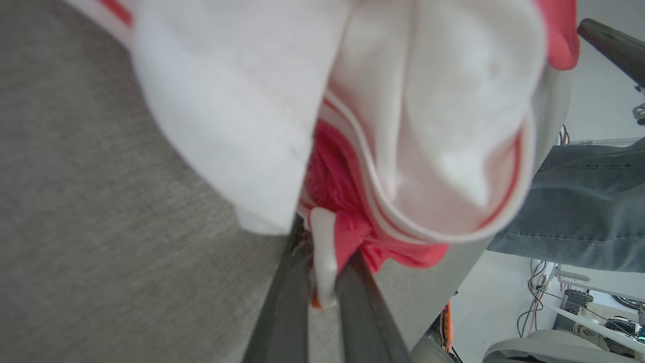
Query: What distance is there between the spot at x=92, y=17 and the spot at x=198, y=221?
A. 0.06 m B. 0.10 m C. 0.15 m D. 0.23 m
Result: A.
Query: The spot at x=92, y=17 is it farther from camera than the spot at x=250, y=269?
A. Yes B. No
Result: B.
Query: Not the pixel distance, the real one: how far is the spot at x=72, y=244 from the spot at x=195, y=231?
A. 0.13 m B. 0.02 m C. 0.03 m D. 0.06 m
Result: C.
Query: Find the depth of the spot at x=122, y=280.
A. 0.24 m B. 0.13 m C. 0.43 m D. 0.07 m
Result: D.
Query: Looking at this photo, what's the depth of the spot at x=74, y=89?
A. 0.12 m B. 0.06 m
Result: B.
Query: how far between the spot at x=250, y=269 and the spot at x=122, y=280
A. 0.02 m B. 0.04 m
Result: B.
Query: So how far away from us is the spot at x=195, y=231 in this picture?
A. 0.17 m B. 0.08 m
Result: B.
